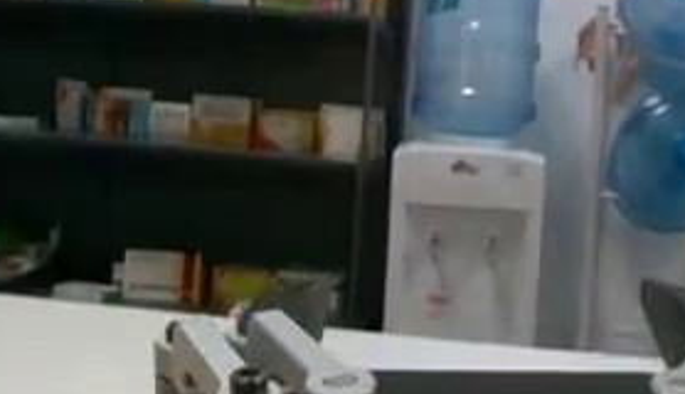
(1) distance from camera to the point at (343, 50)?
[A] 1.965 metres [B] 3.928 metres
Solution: [A] 1.965 metres
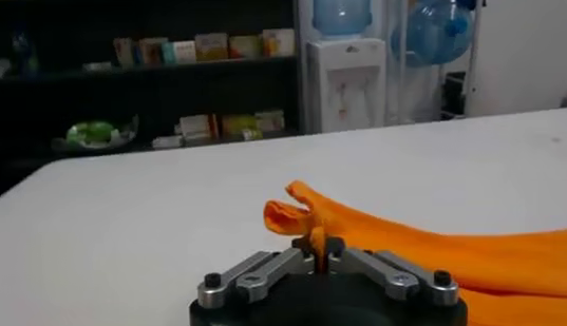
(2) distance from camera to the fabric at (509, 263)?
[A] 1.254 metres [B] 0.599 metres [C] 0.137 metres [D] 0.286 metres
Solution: [D] 0.286 metres
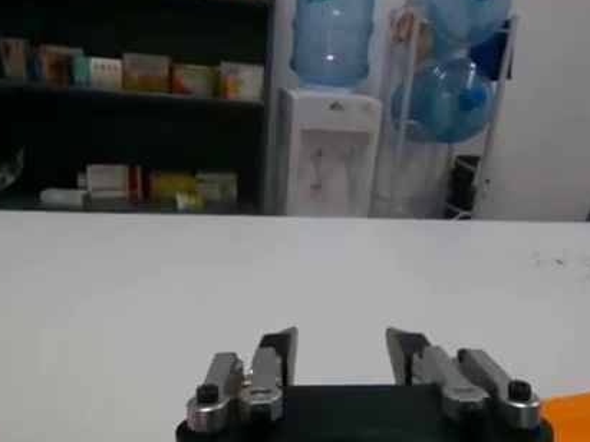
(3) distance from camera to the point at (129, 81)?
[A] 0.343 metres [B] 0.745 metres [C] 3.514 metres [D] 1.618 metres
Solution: [D] 1.618 metres
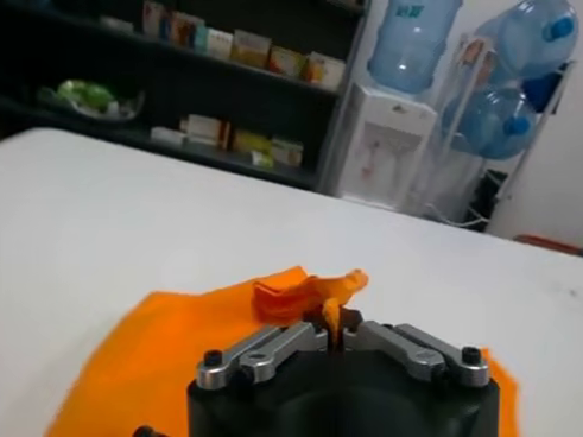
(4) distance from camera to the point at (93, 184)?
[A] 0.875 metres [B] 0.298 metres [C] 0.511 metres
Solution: [C] 0.511 metres
